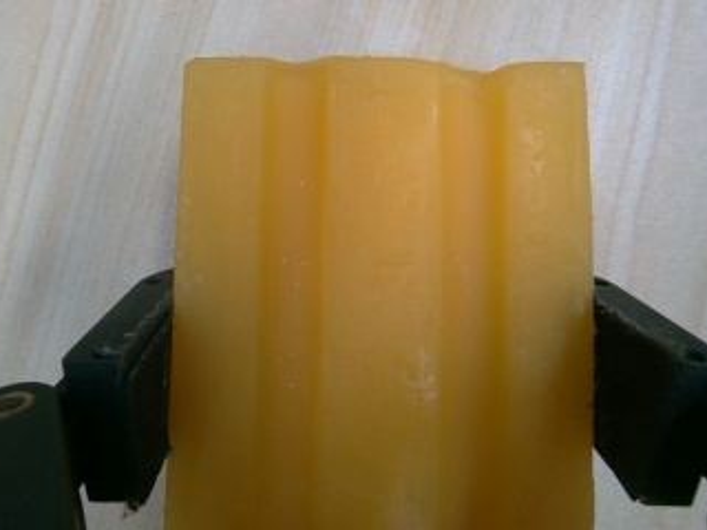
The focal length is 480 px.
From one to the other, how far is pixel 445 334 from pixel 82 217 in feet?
0.296

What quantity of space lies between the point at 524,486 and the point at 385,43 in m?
0.099

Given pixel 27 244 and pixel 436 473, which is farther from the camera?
pixel 27 244

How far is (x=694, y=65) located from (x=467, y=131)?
7.8cm

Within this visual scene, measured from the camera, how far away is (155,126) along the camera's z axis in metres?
0.114

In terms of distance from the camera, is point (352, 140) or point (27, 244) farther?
point (27, 244)

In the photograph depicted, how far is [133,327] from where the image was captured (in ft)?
0.228

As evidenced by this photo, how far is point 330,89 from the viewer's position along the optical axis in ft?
0.249

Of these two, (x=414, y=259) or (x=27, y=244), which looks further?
(x=27, y=244)

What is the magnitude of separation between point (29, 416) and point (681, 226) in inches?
5.25

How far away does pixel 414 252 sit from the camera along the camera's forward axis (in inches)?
2.95

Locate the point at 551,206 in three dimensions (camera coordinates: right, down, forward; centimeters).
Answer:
(3.1, -0.9, 7.8)

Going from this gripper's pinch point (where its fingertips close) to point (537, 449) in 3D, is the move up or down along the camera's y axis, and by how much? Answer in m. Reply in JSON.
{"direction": "down", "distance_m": 0.021}

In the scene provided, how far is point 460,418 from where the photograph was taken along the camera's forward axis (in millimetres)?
75

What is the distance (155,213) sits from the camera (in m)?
0.113

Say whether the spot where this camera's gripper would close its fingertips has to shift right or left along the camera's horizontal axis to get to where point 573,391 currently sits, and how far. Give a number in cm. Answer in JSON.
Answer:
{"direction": "right", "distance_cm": 3.2}

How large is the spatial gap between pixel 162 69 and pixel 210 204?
0.060 meters

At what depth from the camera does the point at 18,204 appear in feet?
0.367

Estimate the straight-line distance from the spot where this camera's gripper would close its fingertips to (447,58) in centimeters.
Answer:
6.0

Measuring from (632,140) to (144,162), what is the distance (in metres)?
0.116

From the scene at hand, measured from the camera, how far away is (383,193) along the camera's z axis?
7.5cm

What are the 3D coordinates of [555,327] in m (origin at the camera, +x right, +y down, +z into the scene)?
(0.032, 0.010, 0.078)

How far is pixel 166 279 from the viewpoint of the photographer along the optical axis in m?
0.087

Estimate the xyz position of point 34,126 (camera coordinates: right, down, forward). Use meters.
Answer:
(-0.079, -0.034, 0.113)

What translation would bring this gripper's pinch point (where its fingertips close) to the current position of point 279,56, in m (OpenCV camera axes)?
(-0.021, -0.058, 0.002)
